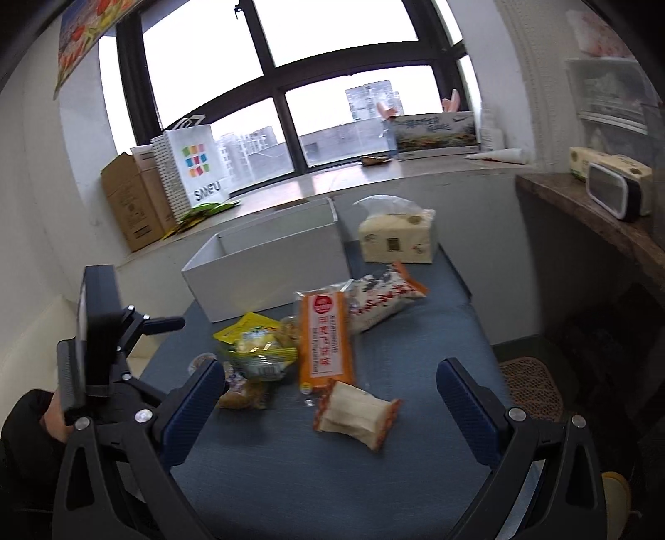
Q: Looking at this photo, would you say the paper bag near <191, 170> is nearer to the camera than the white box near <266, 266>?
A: no
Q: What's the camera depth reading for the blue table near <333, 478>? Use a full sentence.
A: The z-distance from the camera to the blue table near <333, 478> is 18.4 centimetres.
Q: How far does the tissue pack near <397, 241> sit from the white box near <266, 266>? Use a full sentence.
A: As the crow flies, the white box near <266, 266> to the tissue pack near <397, 241> is 22.7 centimetres.
